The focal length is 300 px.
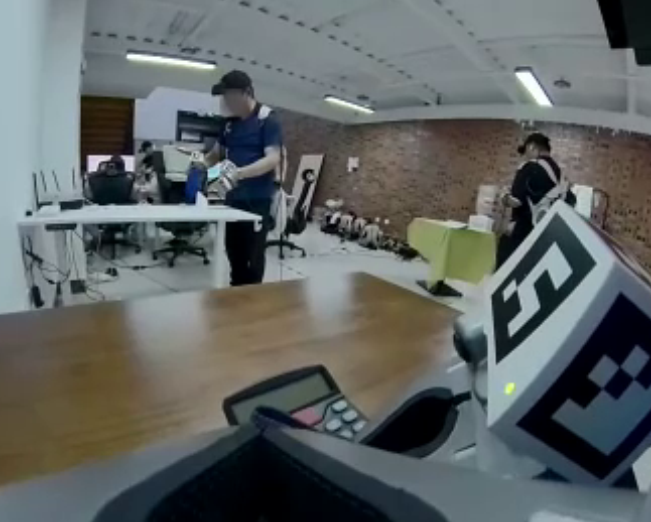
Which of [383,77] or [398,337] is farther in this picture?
[383,77]

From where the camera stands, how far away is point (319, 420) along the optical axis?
24.5 cm

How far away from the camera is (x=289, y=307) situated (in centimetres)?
56.3

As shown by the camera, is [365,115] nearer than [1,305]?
No

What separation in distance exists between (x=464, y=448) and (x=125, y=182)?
3388mm

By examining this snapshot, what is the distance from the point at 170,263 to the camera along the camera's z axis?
9.122 ft

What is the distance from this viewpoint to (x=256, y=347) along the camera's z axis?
41.1 centimetres

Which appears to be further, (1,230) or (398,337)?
(1,230)

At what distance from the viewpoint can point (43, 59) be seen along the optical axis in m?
1.20

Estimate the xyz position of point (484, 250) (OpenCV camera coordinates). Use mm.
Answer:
(1643, -115, 3102)

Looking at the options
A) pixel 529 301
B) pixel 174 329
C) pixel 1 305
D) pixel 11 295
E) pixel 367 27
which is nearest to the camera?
pixel 529 301

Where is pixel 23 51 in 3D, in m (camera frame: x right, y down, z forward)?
(-1.284, -1.012, 0.799)

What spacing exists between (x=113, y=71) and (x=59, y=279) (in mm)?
3880

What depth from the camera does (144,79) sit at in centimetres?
355.7

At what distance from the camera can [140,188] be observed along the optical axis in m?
3.03

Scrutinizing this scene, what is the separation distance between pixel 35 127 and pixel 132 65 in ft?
10.19

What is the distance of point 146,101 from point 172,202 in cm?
279.8

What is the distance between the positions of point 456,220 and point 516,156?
131.9 cm

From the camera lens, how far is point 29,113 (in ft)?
3.38

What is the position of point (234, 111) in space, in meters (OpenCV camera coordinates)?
(-0.509, -0.907, 1.678)

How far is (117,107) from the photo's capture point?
3964 mm

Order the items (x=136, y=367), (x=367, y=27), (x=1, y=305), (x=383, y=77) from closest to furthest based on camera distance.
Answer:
(x=136, y=367) → (x=1, y=305) → (x=367, y=27) → (x=383, y=77)

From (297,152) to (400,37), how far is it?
3.37 m
